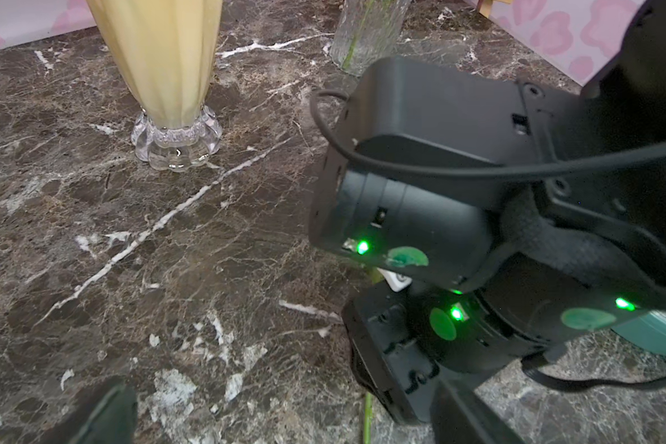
### lateral delta fingertips to the yellow vase near (153, 22)
(A) 0.086 meters to the left
(B) 0.086 meters to the right
(A)

### Can you tell how far the yellow vase near (153, 22) is from the camera?
(A) 0.252 meters
(B) 0.127 meters
(A)

### What is the up/down distance the TCP must travel in the tool frame to align with the yellow vase near (153, 22)?
(A) 0.064 meters up
(B) 0.064 meters down
(A)

